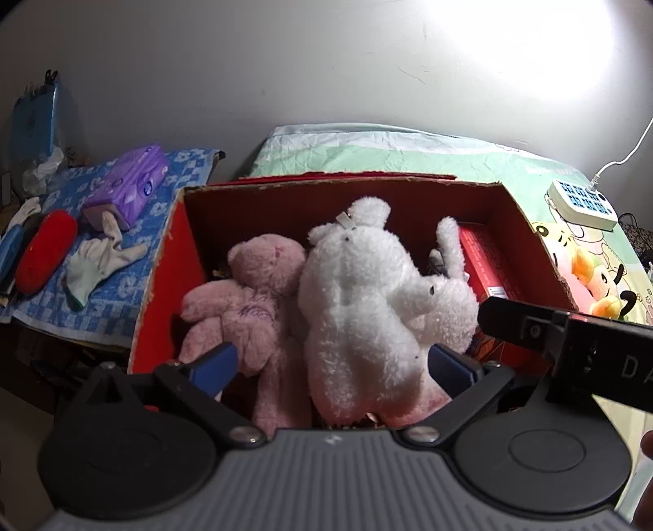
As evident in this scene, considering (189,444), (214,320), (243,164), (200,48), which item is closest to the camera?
(189,444)

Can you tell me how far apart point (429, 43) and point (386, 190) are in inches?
15.80

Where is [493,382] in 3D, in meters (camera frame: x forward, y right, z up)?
(0.080, 0.048, -0.034)

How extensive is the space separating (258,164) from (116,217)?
243mm

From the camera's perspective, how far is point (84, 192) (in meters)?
0.452

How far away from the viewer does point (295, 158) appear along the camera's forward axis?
1.542 feet

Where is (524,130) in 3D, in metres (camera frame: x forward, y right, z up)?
(0.520, 0.413, 0.311)

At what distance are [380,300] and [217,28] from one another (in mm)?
563

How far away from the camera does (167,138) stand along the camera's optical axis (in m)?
0.565

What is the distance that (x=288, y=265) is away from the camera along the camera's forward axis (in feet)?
0.670

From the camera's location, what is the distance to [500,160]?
51.0cm

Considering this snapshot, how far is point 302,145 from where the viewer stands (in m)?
0.500

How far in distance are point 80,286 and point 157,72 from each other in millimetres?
452

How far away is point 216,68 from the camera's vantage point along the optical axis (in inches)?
17.90

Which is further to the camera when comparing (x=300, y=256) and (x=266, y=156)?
(x=266, y=156)

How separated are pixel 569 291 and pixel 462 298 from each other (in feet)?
0.276

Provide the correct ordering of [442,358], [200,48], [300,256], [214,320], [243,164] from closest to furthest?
[442,358] → [214,320] → [300,256] → [200,48] → [243,164]

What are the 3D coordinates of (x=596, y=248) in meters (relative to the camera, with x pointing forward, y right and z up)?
(0.392, 0.465, 0.043)

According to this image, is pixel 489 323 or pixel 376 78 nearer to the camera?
pixel 489 323

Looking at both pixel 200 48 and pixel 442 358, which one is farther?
pixel 200 48

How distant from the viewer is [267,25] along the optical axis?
394 millimetres

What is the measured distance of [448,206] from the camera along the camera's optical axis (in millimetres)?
261

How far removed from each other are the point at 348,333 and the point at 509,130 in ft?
2.034
